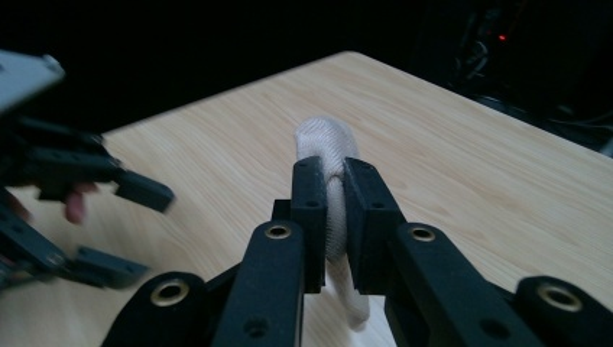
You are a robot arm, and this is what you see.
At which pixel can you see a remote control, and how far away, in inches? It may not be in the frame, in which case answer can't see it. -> can't see it
How far off is the lifted sock at pixel 326,155 from whoever took this picture? It may not be in the frame, in which case answer can't see it. -> about 4.5 inches
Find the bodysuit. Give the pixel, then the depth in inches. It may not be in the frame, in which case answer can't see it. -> can't see it
What is the depth value of point 363,88? -> about 19.0 inches
For point 70,161 and point 375,81, which is farther from the camera? -> point 375,81
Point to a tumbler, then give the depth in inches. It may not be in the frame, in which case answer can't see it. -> can't see it
